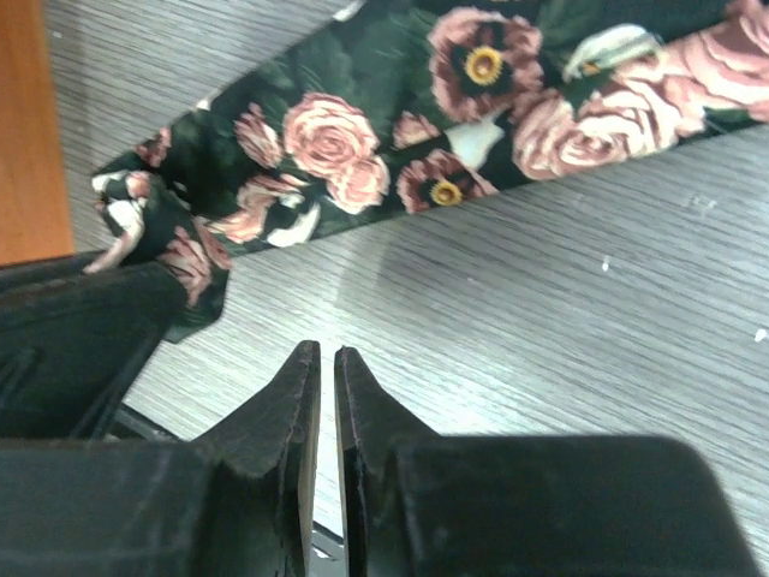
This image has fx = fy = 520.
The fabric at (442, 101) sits 0.08 metres from the gripper's fingertips.
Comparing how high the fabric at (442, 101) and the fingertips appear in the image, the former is higher.
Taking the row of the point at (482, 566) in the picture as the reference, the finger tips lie above it.
